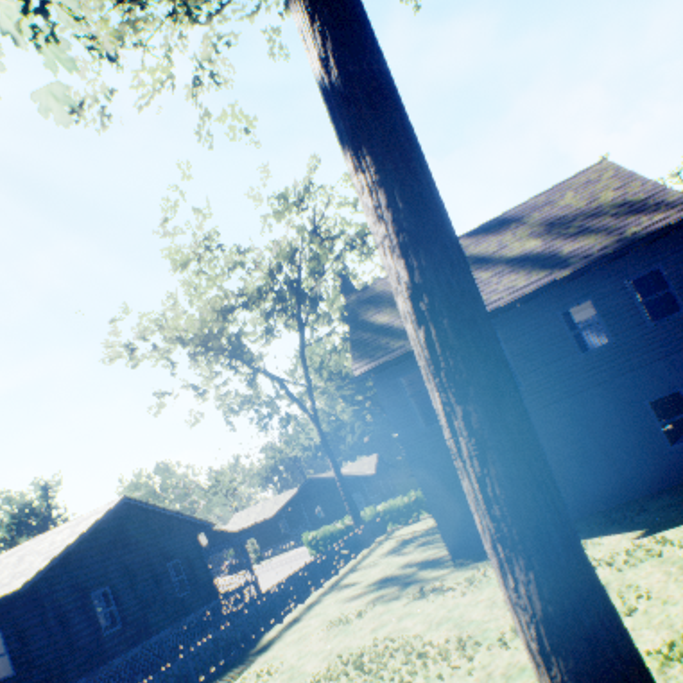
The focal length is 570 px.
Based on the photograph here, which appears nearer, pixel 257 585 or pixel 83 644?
pixel 83 644

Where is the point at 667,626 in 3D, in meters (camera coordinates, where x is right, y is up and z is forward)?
(4.48, -3.98, 7.94)

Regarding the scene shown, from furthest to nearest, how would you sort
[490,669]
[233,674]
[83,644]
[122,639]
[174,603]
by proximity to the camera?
[174,603] → [122,639] → [83,644] → [233,674] → [490,669]

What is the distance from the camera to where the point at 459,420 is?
3434 mm

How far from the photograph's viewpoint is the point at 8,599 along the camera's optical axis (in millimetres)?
17000

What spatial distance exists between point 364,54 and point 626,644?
381 centimetres

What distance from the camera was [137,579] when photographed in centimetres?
2111

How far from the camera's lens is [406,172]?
12.3 ft

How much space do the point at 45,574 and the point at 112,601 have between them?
3.10 m

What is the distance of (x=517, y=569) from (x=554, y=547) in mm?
238

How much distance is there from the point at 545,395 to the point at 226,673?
502 inches

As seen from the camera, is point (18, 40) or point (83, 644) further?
point (83, 644)

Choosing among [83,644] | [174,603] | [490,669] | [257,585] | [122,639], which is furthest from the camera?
[257,585]

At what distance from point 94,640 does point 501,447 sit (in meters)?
19.7

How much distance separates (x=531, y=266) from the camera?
20.3 m

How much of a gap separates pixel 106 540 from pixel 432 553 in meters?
12.8

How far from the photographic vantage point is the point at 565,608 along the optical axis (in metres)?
3.06

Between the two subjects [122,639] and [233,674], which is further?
[122,639]

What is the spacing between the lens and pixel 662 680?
6531mm

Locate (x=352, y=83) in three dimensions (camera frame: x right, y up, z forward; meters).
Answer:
(0.04, 1.59, 3.94)

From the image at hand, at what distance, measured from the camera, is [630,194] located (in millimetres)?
21027

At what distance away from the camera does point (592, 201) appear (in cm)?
2196

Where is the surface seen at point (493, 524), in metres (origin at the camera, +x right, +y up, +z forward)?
(0.87, -1.07, 3.29)
